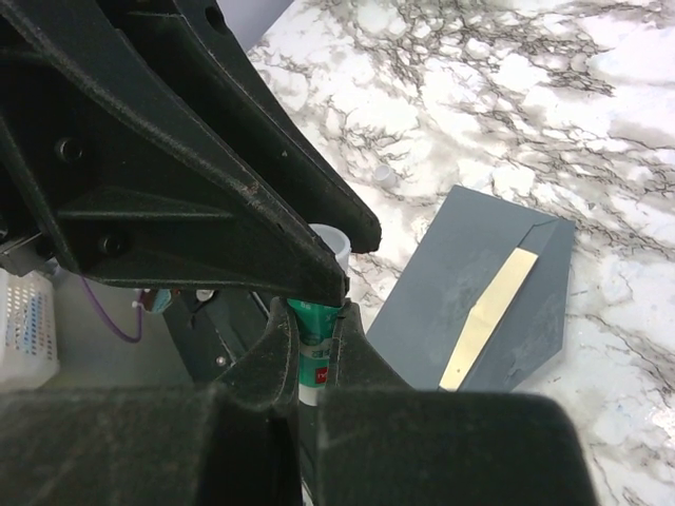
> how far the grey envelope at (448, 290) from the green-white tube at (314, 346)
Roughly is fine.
around 32 centimeters
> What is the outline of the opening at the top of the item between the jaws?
It is round, seen as an oval from this angle.
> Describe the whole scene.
Black gripper jaws hold a green and white tube in the middle of the view. Behind them, a dark grey envelope-like item with a pale yellow strip lies on a white marble-patterned surface with dark veins. At the lower left, part of a white perforated container and a purple cord can be seen.
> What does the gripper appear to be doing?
It appears to be gripping a small upright tube between its black jaws.
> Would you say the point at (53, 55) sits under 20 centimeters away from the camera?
yes
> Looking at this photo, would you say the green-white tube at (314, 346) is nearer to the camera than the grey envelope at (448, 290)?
yes
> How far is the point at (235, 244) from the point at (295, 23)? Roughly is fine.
around 69 centimeters
